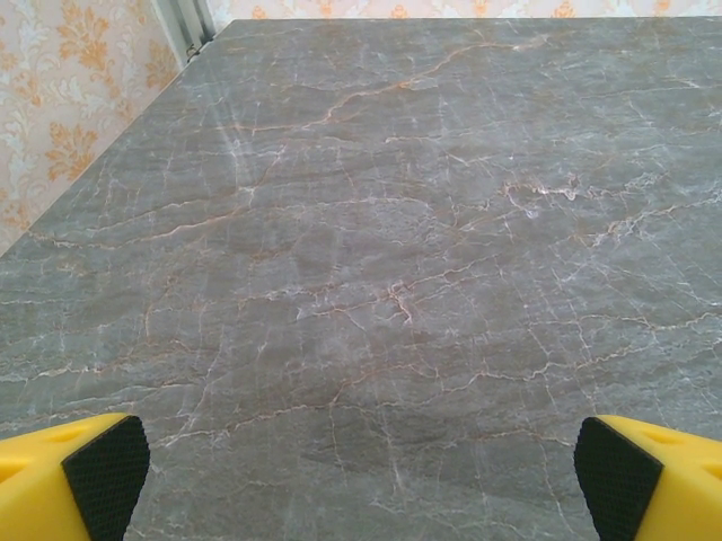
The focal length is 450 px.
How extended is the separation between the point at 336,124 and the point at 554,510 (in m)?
0.24

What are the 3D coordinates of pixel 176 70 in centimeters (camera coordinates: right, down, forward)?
(-18.7, -21.0, 46.0)

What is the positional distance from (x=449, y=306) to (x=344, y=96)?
0.633 ft

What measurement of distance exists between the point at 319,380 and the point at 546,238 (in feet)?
0.41

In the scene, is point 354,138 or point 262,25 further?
point 262,25

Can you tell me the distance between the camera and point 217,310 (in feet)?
0.68

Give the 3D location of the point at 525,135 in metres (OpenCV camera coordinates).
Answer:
(0.101, -0.081, 0.264)

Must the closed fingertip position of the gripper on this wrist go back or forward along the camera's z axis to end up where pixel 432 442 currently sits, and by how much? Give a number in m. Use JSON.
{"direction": "forward", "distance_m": 0.064}

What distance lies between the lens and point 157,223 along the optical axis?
25.1 centimetres

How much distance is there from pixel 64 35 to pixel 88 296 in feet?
0.81

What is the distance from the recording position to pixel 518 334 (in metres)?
0.18

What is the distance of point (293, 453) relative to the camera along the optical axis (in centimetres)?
16.1

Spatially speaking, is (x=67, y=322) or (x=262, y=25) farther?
(x=262, y=25)

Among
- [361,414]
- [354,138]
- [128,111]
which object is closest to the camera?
[361,414]

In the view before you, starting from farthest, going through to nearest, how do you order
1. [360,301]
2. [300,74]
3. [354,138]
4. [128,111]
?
[128,111], [300,74], [354,138], [360,301]

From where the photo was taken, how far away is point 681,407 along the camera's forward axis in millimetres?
156

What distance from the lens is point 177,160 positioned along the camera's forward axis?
288 millimetres

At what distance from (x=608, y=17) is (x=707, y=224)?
0.23 m

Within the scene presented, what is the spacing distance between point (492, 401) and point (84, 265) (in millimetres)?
215

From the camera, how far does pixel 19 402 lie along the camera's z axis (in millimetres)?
187

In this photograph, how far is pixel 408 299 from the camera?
0.20 m

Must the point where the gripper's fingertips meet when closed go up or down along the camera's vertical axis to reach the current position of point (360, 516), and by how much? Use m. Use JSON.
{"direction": "down", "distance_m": 0.046}

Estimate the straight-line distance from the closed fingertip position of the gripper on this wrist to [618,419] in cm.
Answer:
5.1

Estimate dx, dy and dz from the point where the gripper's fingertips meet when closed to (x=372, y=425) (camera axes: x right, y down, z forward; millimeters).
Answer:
(5, 22, 71)

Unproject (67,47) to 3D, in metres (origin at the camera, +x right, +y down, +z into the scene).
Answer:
(-0.225, -0.175, 0.343)

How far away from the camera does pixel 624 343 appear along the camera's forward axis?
17.4 cm

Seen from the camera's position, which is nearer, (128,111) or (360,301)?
(360,301)
